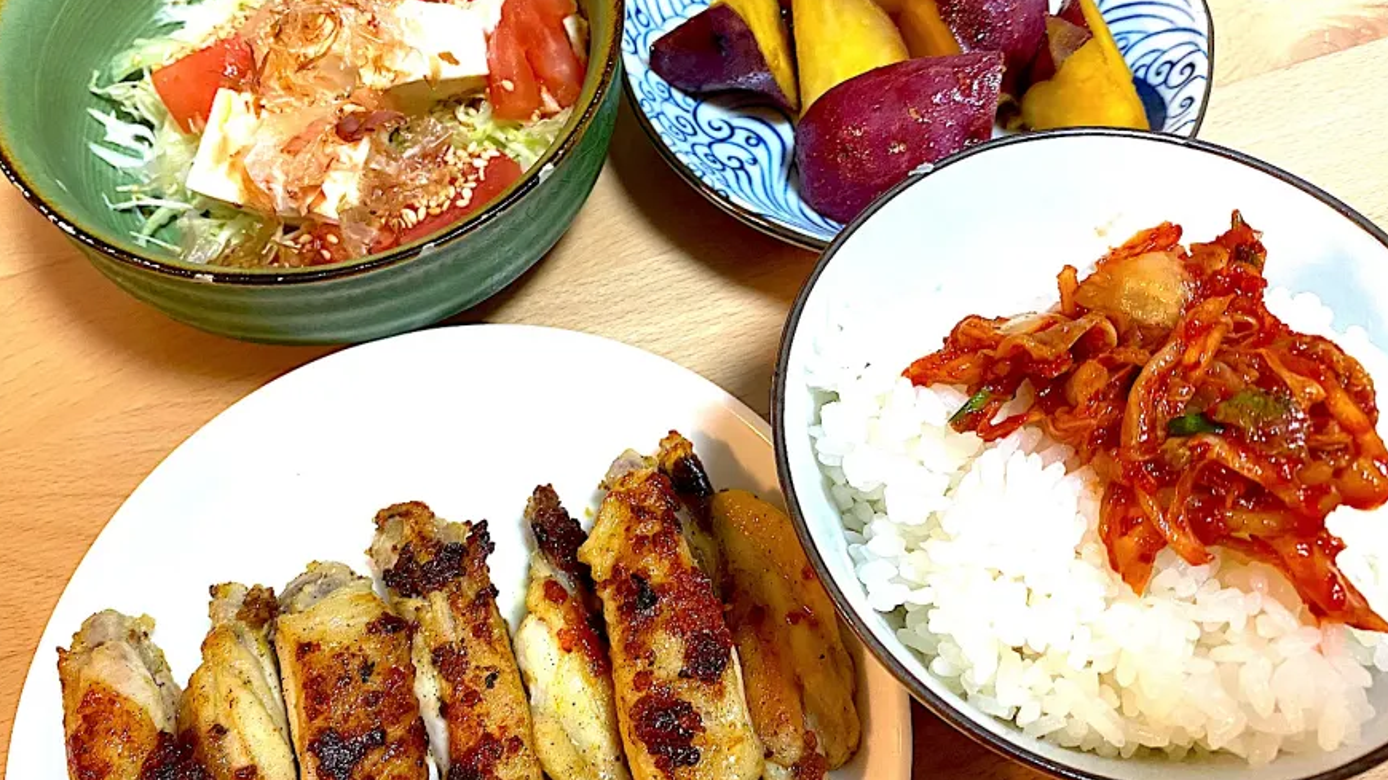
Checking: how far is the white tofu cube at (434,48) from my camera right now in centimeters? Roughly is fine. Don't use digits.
thirty-nine centimetres
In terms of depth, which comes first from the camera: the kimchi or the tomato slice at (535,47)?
the kimchi
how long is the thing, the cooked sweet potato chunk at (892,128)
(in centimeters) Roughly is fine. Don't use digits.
six centimetres
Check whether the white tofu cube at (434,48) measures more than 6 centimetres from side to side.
no
